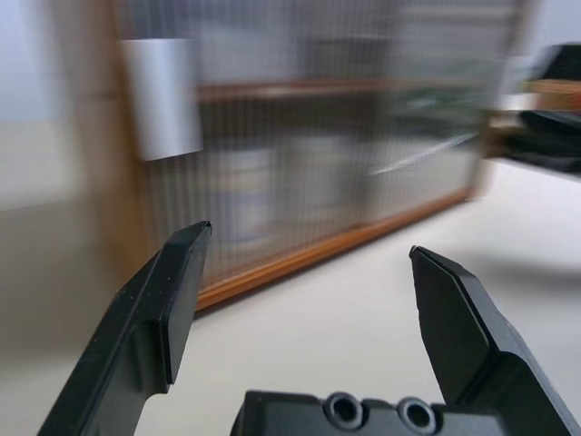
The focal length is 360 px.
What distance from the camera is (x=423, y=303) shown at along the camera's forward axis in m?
0.103

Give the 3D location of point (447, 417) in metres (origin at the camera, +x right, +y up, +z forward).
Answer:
(0.027, -0.034, 0.060)

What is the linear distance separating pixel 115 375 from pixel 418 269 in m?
0.084

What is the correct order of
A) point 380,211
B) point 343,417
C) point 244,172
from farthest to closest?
point 380,211
point 244,172
point 343,417

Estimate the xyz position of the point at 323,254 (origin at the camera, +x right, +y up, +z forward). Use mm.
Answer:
(29, -31, 317)

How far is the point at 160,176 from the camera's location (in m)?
0.199

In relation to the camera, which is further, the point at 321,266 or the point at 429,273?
the point at 321,266

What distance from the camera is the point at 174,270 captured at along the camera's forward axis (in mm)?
78

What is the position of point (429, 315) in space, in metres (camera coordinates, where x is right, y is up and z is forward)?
(0.038, -0.026, 0.098)

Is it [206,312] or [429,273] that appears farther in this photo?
[206,312]

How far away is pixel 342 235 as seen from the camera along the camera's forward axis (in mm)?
333

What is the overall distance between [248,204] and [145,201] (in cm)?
8.0

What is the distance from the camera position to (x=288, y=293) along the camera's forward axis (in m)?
0.274

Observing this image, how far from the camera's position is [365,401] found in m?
0.063

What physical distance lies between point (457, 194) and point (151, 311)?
1.469 feet

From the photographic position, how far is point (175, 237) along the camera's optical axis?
0.296 feet

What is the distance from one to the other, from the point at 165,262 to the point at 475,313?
6.8 centimetres

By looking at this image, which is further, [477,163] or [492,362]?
[477,163]

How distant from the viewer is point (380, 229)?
1.179ft

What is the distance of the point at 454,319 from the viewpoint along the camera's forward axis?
8.3 cm

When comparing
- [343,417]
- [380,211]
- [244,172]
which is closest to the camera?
[343,417]

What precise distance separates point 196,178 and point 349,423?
18.4cm

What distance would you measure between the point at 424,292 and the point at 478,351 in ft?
0.102
